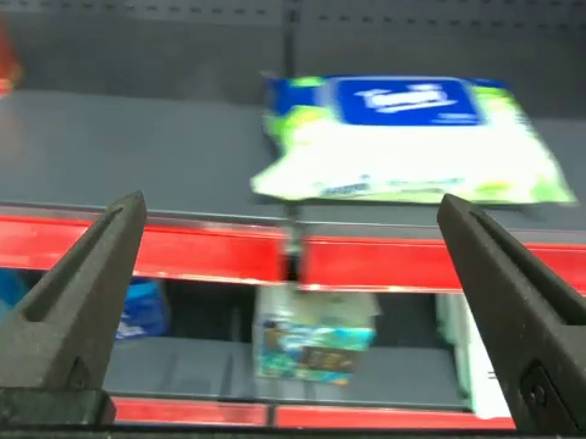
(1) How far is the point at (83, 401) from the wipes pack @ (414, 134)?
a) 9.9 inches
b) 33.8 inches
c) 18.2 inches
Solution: a
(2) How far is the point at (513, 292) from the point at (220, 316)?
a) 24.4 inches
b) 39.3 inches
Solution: a
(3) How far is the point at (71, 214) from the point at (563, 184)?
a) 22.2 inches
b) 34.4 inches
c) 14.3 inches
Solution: c
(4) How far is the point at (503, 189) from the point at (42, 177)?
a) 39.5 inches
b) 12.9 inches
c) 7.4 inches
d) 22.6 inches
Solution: b
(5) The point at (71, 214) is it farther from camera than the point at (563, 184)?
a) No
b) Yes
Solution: a
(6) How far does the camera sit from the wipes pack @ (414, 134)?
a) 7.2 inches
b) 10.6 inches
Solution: b
